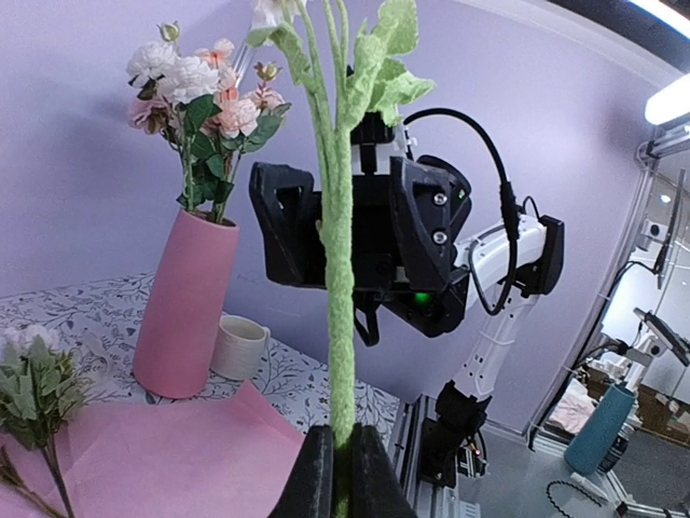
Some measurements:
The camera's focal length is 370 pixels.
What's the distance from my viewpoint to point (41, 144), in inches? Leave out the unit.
18.0
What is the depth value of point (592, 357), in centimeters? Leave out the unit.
67.9
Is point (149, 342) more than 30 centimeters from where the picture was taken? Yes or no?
yes
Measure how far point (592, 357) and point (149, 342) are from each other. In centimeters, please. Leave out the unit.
87.6
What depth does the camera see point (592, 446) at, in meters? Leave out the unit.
0.609
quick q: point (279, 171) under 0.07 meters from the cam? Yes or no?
no
